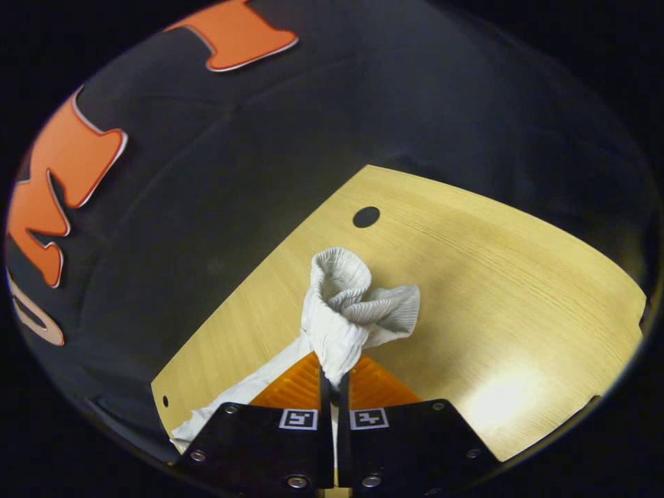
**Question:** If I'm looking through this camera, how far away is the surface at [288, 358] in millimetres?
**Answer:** 303

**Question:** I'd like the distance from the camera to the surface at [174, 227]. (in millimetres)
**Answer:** 339

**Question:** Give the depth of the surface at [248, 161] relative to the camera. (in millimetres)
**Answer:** 363

